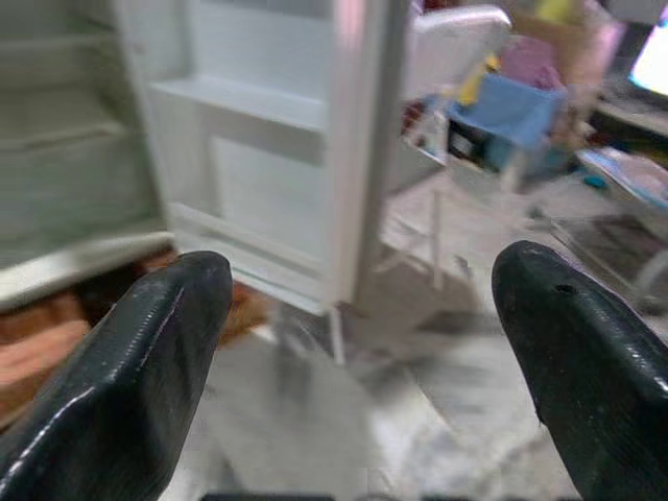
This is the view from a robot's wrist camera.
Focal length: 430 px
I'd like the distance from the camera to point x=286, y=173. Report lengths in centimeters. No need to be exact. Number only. 71
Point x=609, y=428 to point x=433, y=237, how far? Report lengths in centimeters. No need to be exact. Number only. 112
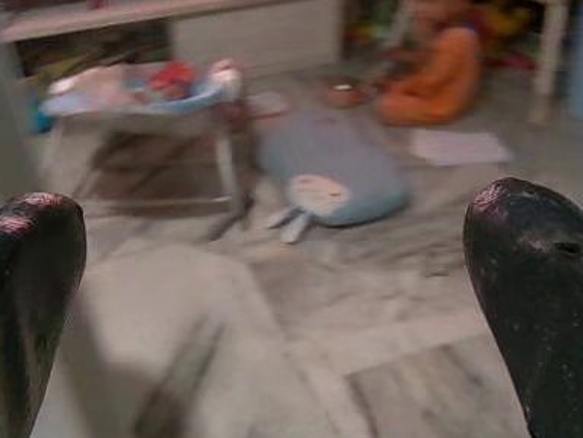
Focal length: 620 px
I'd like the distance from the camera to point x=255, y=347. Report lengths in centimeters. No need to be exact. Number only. 113
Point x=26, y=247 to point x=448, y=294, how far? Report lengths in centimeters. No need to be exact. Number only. 122
